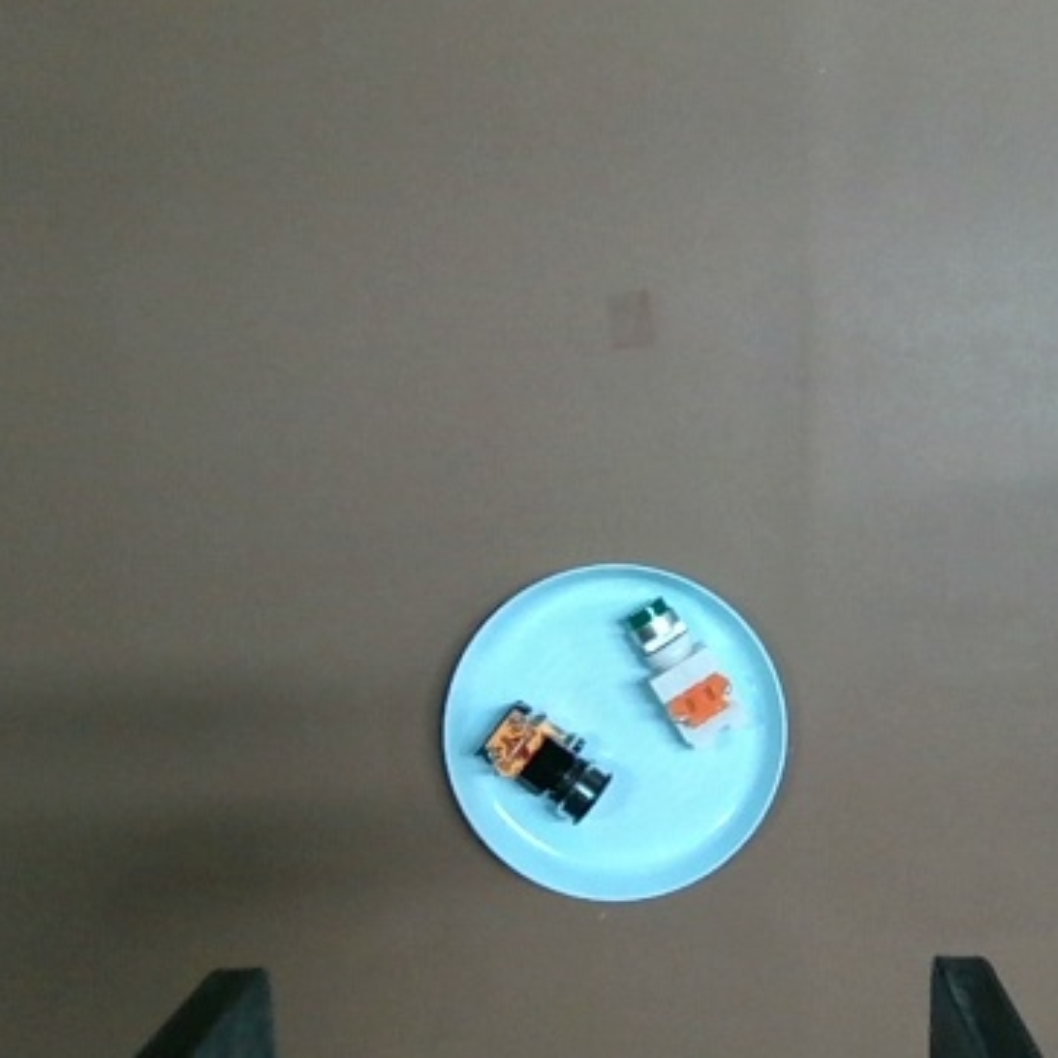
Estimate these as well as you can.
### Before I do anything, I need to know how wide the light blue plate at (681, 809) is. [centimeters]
Approximately 18.4cm

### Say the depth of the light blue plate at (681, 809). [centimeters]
Approximately 62.5cm

